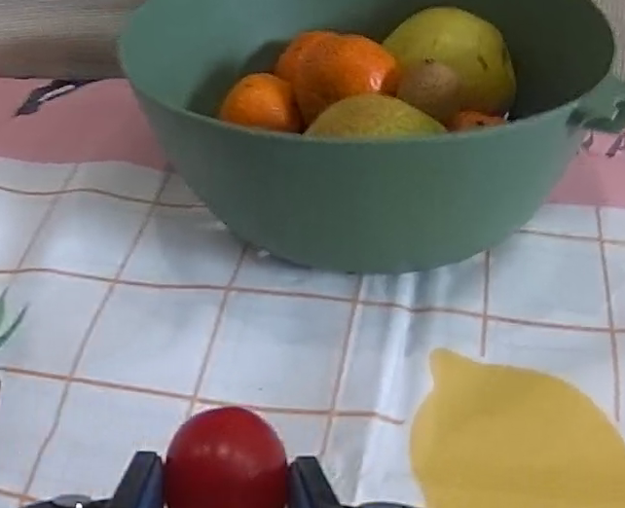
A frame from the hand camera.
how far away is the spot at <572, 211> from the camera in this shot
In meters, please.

0.300 meters

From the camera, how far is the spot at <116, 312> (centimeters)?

27.7 centimeters

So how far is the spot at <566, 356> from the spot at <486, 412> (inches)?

1.5 inches

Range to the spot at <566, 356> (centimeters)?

24.6 centimeters

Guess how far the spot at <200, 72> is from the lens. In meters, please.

0.335 meters

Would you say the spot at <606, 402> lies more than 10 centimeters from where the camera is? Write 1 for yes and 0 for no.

1

